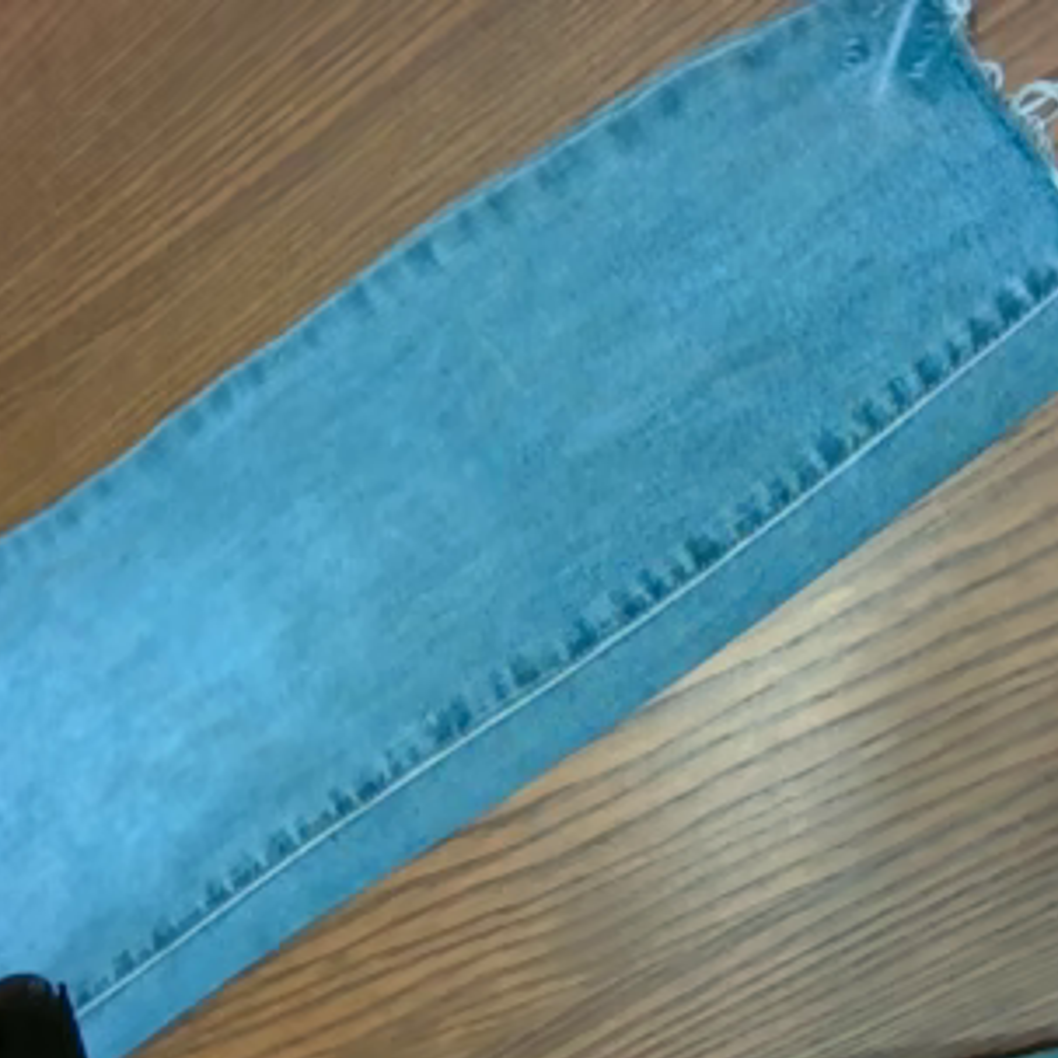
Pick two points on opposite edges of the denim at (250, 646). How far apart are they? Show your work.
Real size ≈ 16.8 cm
Opposite edges: (123, 463), (400, 862)
Size in pixels = √((400 - 123)² + (862 - 463)²) = 486 px
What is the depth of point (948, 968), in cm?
31.7
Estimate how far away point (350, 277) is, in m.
0.364
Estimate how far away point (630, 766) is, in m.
0.343
